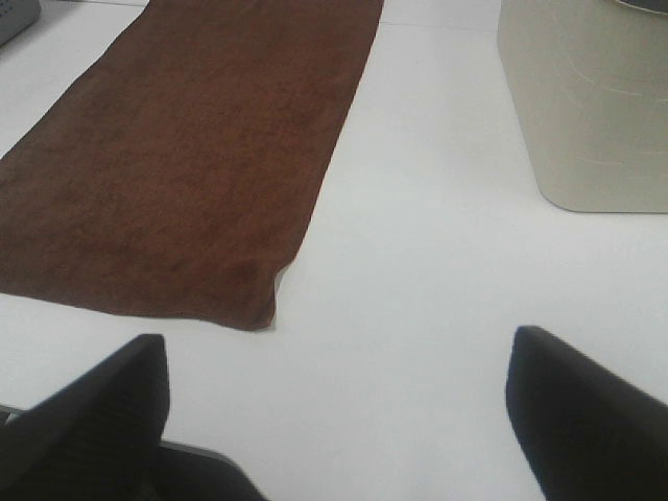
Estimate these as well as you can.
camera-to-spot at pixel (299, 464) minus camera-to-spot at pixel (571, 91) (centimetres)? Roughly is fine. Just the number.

-7

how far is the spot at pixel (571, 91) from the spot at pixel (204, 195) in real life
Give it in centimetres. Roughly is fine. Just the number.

33

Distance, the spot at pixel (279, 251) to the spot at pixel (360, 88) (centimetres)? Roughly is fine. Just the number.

25

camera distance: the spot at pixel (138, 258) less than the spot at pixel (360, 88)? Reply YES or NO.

YES

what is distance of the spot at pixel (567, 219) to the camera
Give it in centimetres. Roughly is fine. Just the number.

46

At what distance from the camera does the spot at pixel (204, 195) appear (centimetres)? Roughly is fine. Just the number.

49

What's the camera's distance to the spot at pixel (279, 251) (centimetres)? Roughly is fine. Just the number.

45

